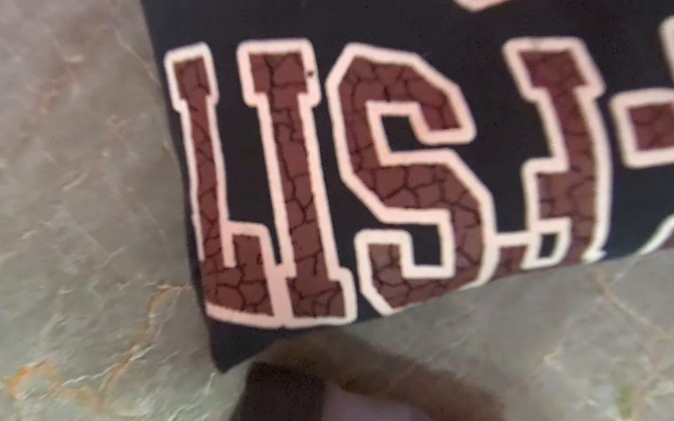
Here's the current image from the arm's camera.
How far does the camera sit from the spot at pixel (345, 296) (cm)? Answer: Depth: 9.5 cm.
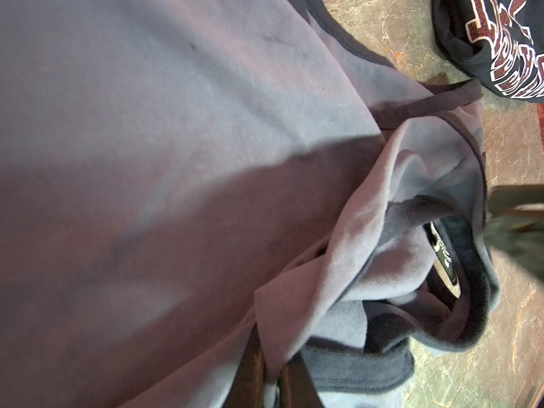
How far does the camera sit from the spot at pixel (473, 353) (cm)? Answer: Depth: 24.2 cm.
